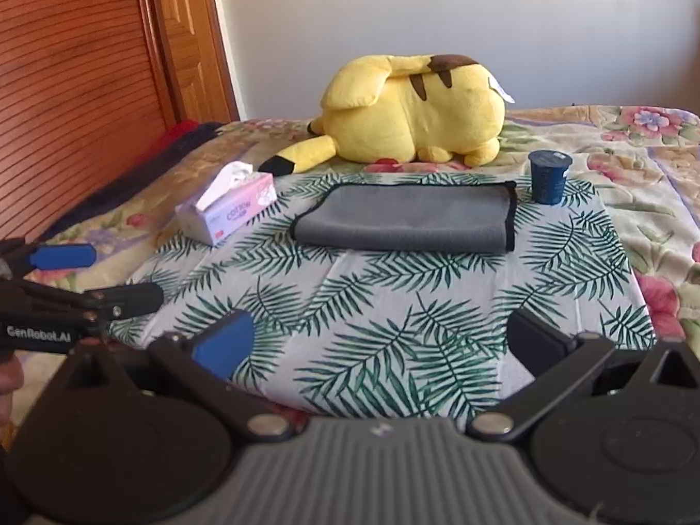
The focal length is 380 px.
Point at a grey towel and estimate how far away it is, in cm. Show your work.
Location: (438, 218)
Edges: (297, 217), (513, 217)
Apparent size = 513 - 297 = 216 px
Physical size ~ 27.9 cm
Depth = focal length * physical size / apparent size = 380 * 27.9 / 216 = 49.1 cm
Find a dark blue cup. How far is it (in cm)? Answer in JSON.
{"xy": [550, 164], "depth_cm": 47.7}
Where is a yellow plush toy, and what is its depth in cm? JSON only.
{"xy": [430, 109], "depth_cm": 68.6}
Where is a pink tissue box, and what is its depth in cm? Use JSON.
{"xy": [209, 225], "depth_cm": 49.1}
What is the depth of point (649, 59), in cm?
122.2
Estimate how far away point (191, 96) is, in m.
1.555
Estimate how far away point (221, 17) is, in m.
1.642
